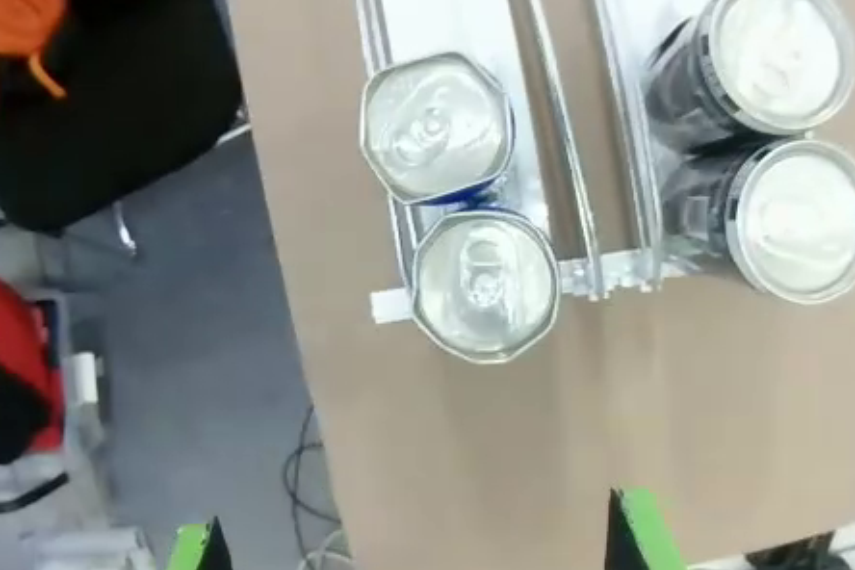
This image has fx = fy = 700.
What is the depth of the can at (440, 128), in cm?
23.2
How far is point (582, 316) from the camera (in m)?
0.37
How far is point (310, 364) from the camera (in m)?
0.40
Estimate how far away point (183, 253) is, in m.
1.40
